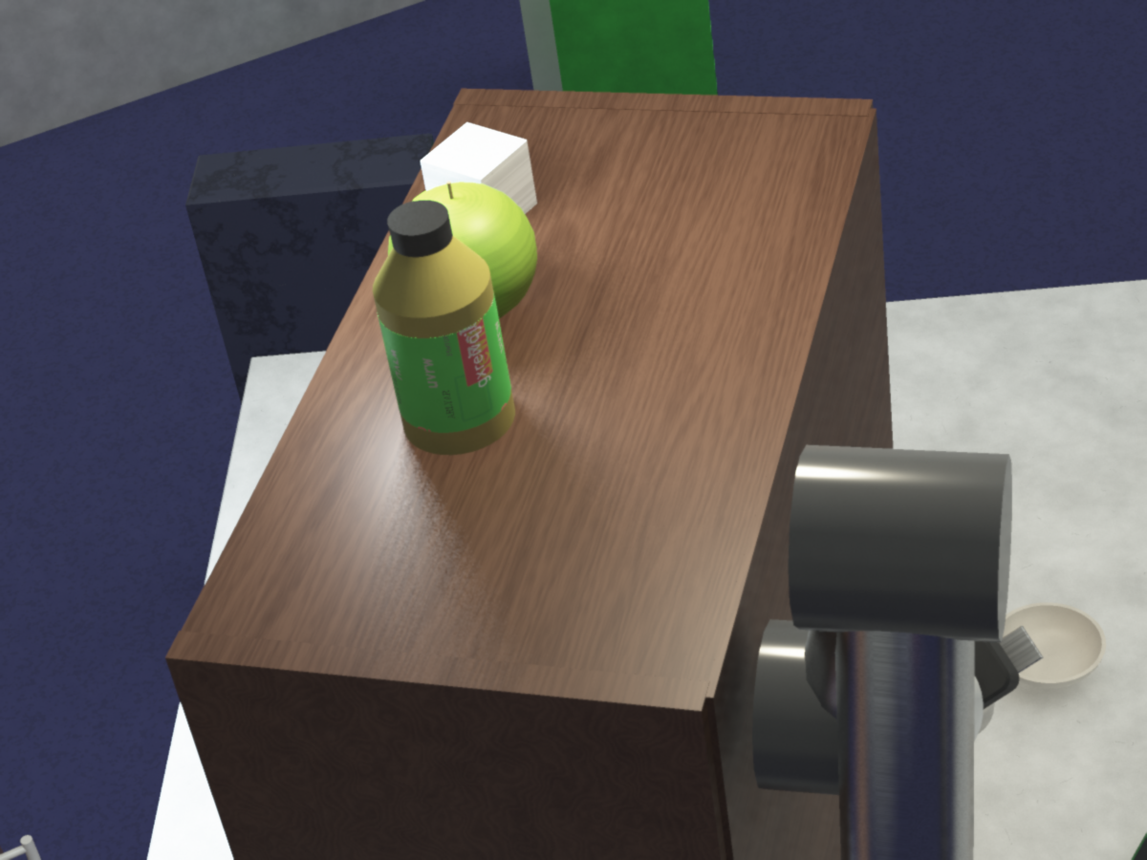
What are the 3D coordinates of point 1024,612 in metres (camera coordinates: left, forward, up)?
(-0.332, 1.715, -0.135)

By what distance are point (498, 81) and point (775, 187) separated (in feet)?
9.430

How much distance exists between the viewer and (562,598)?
1091mm

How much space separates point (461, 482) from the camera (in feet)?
3.821

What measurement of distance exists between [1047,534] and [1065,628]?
11.2 centimetres

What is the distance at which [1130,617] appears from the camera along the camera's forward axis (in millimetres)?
1725

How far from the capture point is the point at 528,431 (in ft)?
3.900

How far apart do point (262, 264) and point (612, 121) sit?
1.476 meters

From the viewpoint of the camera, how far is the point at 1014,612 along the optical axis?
1.713m

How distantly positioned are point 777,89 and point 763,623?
297.1cm

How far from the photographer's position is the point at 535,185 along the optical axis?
4.465 feet

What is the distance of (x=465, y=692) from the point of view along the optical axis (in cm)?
105.6

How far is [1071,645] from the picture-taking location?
1705mm

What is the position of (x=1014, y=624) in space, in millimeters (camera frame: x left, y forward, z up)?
(-325, 1714, -143)

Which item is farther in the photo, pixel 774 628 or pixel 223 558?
pixel 223 558

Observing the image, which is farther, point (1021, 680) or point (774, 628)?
point (1021, 680)

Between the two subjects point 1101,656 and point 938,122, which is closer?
point 1101,656
